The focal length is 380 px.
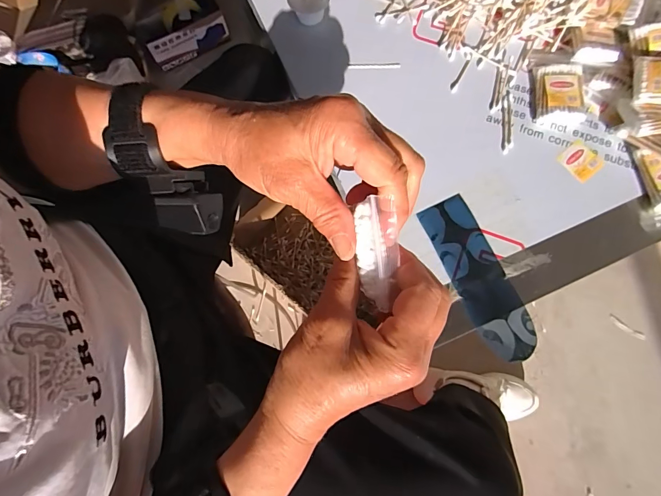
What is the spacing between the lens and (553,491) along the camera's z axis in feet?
2.570

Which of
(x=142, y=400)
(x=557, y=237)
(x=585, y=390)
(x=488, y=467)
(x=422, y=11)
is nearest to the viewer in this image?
(x=142, y=400)

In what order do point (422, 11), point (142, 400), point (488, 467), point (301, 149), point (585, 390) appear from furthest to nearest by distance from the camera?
point (585, 390) → point (422, 11) → point (488, 467) → point (142, 400) → point (301, 149)

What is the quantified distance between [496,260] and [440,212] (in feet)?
0.274

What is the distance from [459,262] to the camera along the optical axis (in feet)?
1.436

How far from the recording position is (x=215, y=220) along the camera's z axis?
0.279m

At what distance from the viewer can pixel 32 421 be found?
0.143 m

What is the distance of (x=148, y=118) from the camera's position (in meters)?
0.230

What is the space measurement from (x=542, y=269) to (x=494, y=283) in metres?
0.058

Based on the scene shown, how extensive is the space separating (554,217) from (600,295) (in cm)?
57.5

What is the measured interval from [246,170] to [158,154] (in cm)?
6.6

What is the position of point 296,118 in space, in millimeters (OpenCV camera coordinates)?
(-18, -67, 198)

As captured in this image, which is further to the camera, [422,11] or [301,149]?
[422,11]

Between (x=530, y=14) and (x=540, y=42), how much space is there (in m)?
0.037

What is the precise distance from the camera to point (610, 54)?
1.515 feet

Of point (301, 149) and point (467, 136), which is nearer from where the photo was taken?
point (301, 149)

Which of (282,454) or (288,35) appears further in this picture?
(288,35)

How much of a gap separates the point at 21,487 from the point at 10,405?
2.8 centimetres

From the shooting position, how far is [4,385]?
143 mm

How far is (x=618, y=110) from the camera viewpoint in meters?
0.455

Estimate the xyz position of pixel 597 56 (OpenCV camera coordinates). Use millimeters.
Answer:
(327, -234, 465)

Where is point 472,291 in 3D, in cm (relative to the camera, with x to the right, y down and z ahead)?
(16.0, 5.0, 42.8)

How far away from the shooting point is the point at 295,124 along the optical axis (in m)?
0.198
